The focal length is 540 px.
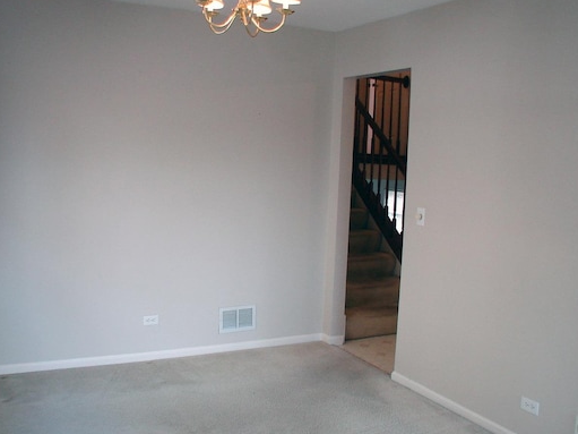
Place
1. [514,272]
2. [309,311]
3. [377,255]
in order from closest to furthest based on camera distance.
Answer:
[514,272]
[309,311]
[377,255]

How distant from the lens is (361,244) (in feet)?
19.5

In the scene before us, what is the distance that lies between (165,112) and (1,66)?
1.15 meters

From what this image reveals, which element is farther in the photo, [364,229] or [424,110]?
[364,229]

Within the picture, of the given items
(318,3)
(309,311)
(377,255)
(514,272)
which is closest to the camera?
(514,272)

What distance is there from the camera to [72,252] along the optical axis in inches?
158

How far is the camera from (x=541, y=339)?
122 inches

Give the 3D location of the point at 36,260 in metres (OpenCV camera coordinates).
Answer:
(-1.82, 0.31, 3.91)

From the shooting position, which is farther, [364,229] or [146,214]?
[364,229]

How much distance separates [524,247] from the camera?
3.17 metres

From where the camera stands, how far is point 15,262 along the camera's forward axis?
3857 millimetres

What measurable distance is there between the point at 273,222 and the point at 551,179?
230 centimetres

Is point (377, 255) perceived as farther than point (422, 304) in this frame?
Yes

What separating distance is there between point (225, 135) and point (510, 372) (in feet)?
8.76

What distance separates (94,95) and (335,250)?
2.34 metres

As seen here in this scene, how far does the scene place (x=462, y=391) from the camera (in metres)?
3.59

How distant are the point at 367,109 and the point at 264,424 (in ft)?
12.9

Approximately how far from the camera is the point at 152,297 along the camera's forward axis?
4.29 meters

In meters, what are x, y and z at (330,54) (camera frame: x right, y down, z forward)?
(0.36, -1.41, 4.73)

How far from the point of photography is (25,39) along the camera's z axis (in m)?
3.75

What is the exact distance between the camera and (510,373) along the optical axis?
3267 millimetres

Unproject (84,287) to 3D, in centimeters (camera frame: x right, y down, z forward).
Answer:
(-153, 52, 407)

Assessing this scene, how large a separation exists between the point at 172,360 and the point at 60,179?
1637 mm
